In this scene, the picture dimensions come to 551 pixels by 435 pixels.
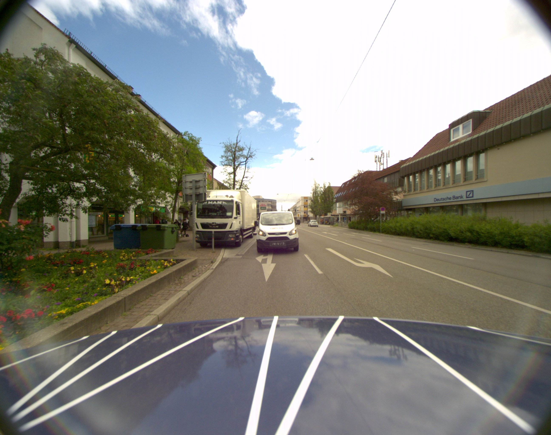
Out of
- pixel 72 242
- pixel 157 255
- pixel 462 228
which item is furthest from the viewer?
pixel 462 228

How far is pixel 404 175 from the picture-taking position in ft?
79.6

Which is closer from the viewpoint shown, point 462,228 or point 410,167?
point 462,228

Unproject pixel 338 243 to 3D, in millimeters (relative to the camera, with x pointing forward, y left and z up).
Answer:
(12543, -4043, -1512)

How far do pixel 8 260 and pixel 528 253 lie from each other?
54.4 feet

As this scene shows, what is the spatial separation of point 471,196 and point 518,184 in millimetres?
3159

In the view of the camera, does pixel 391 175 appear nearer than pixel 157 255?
No

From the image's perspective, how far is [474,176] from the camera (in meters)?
16.1

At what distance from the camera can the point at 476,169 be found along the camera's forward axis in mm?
15951

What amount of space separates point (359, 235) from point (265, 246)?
14.4m

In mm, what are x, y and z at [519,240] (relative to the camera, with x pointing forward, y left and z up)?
(8522, -10689, -902)

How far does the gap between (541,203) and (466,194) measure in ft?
13.7

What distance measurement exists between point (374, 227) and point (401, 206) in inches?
324

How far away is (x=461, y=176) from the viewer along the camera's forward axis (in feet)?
57.3

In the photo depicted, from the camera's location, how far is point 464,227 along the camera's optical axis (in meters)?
10.8

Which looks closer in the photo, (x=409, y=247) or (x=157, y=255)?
(x=157, y=255)

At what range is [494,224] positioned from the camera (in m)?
10.1

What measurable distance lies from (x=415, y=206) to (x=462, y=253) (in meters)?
15.8

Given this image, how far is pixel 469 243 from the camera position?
1105cm

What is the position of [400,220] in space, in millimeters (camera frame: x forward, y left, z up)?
(17815, -11415, -54)

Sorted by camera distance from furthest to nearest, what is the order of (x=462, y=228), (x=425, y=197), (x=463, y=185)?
(x=425, y=197) → (x=463, y=185) → (x=462, y=228)

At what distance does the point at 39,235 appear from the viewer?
421 centimetres

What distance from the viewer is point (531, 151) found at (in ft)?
41.0
